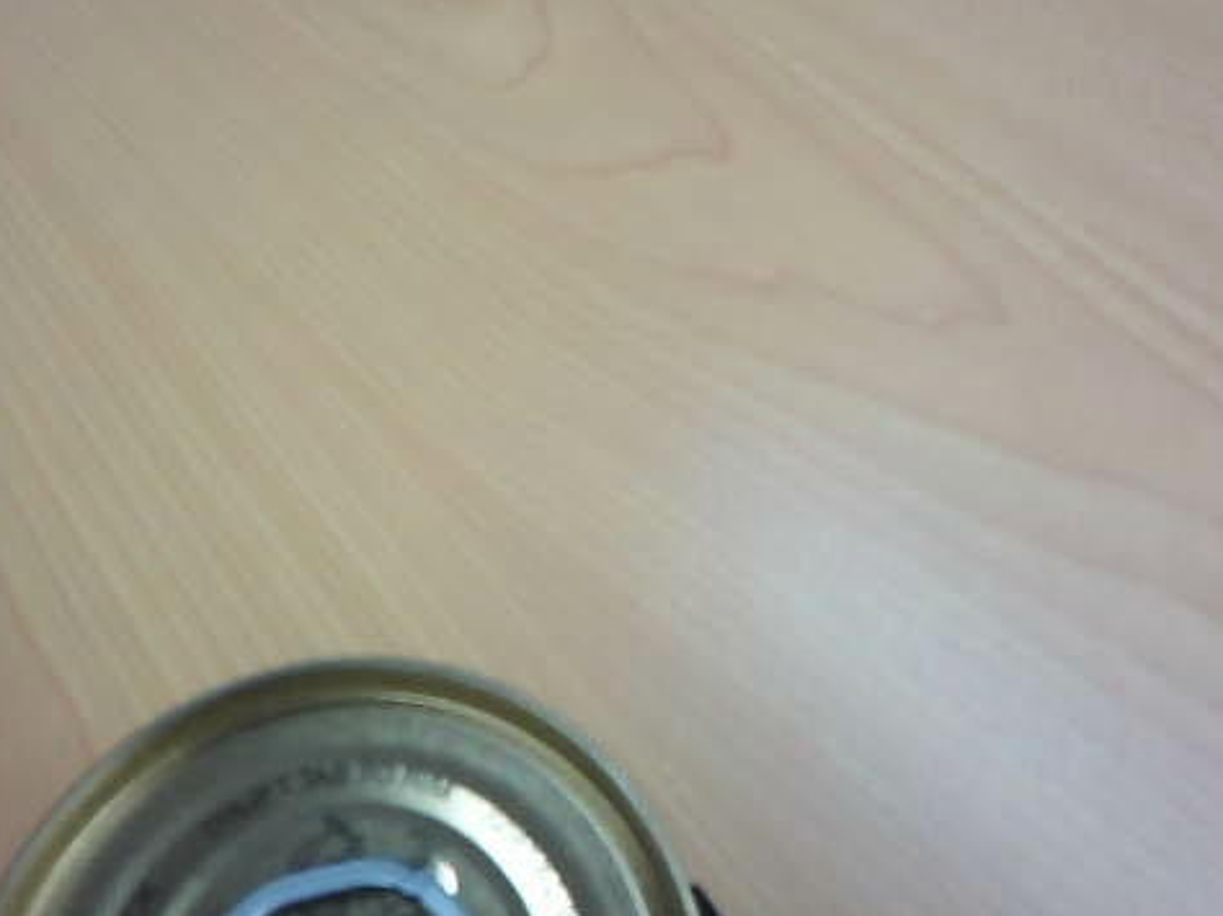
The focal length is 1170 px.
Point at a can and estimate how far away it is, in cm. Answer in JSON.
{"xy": [352, 767], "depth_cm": 9.7}
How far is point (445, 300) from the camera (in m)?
0.25
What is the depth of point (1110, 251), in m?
0.24
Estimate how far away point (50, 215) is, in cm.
28.3
